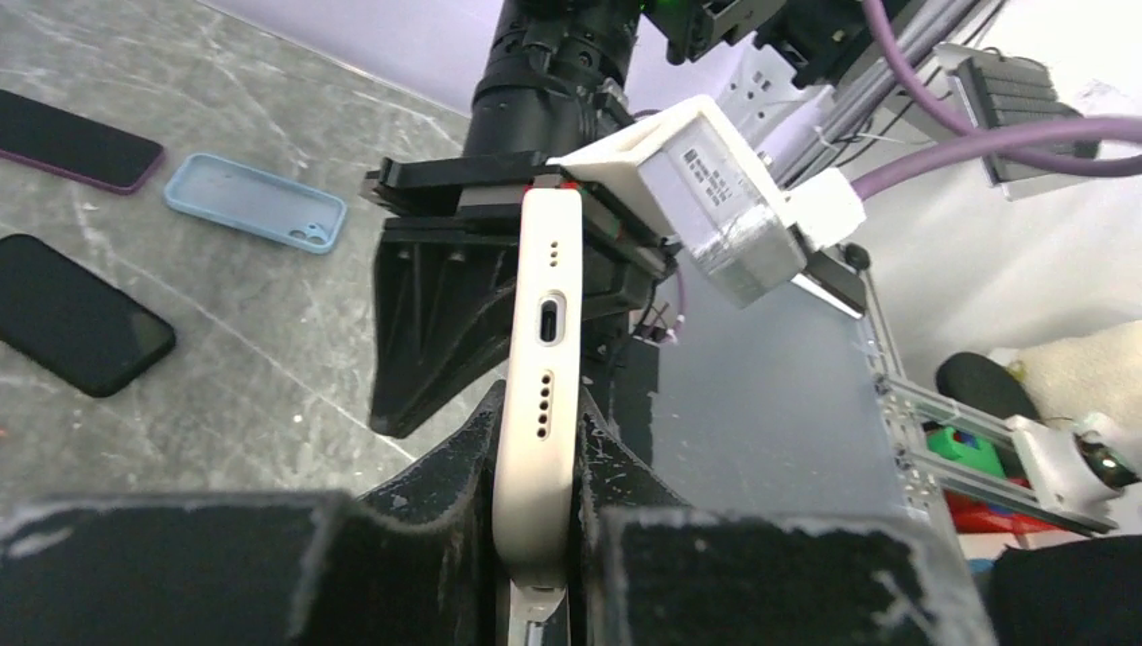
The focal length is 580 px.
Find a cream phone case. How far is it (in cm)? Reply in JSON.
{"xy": [540, 407], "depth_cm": 9.5}
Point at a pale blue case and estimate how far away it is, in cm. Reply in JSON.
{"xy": [220, 191], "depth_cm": 56.5}
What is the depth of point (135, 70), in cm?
60.5
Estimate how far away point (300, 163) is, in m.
0.632
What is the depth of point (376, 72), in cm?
80.7
